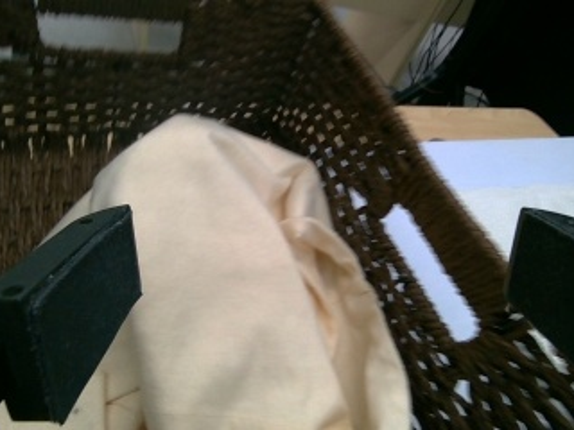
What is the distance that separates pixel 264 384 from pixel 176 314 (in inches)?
1.83

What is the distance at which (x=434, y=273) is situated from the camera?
0.310 m

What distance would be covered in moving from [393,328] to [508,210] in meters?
0.236

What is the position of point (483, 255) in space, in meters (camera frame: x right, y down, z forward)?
(0.087, 0.018, 0.174)

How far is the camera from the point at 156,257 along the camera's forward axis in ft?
0.547

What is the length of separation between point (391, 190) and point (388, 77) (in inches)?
76.09

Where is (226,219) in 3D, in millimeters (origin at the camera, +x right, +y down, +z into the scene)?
(-29, 2, 190)

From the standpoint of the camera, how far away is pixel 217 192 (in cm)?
19.4

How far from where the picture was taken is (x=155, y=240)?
0.557 ft

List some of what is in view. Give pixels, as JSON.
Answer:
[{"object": "peach cloth", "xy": [252, 296]}]

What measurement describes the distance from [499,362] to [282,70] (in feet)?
0.782

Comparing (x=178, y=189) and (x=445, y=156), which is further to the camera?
(x=445, y=156)

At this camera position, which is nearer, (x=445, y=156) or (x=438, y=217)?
(x=438, y=217)

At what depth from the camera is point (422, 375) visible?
20.8cm

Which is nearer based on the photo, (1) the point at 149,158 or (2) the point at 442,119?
(1) the point at 149,158

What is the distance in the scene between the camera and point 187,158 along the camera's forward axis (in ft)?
0.637

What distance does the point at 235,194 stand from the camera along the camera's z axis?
0.649 feet

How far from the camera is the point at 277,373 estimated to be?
0.164 metres
